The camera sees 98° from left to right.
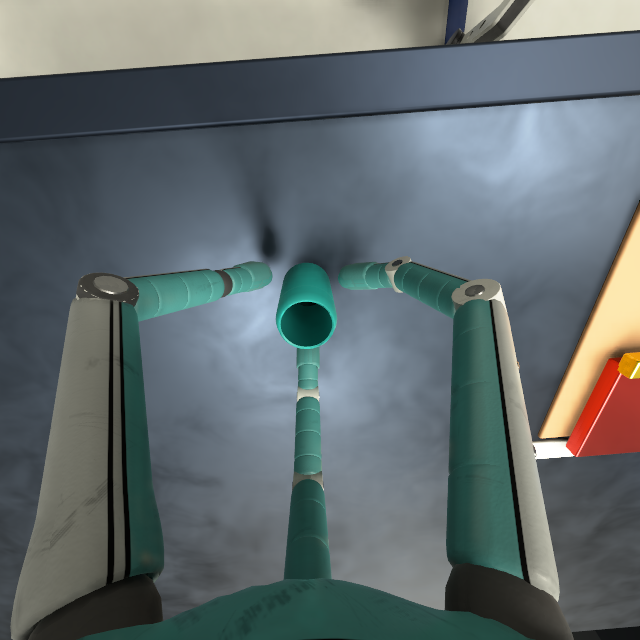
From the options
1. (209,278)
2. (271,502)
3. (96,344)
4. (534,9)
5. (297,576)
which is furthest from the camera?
(534,9)

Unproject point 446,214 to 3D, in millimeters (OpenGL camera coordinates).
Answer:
(78, 65, -171)

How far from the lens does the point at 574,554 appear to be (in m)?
0.397

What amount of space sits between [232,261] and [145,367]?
114 mm

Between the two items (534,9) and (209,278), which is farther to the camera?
(534,9)

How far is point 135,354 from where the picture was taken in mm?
69

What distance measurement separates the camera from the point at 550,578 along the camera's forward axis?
3.8 centimetres

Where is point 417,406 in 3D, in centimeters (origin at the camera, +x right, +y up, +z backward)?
(8.6, -7.7, -24.7)

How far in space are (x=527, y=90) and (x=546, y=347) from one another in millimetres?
177

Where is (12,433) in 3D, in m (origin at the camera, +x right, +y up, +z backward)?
(-0.266, -0.098, -0.241)

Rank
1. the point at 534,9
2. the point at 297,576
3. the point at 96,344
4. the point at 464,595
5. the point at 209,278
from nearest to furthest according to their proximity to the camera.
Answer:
the point at 464,595 < the point at 96,344 < the point at 297,576 < the point at 209,278 < the point at 534,9

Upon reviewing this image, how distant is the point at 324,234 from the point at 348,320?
0.209 ft

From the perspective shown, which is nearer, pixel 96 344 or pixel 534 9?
pixel 96 344

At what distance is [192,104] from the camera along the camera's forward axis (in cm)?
13.7

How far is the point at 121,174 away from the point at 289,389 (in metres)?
0.179

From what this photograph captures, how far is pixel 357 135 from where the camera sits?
5.91 inches

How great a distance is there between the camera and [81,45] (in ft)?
2.372

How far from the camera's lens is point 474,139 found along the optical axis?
15.3 cm

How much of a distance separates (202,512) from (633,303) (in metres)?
0.436

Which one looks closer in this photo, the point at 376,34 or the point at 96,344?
the point at 96,344

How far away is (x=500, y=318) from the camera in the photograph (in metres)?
0.076

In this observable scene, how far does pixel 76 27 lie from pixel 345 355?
1.113m

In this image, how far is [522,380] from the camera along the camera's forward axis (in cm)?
23.8
